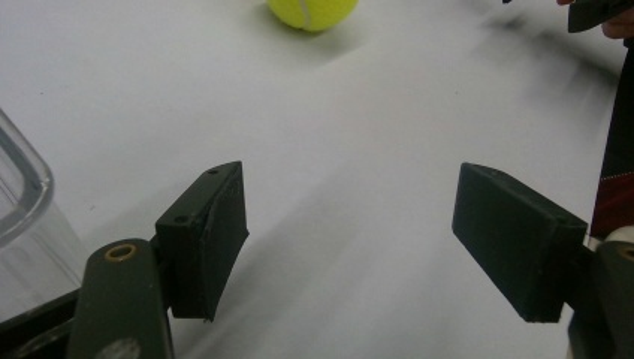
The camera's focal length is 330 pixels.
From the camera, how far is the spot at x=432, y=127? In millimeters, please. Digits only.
207
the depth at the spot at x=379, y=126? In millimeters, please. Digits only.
194
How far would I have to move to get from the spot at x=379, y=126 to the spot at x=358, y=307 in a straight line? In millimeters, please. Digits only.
106
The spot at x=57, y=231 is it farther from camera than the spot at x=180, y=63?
No.
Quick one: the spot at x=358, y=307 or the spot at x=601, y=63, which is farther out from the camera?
spot at x=601, y=63
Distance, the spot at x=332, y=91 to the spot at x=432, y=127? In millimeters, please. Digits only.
68
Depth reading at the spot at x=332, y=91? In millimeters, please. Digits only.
200
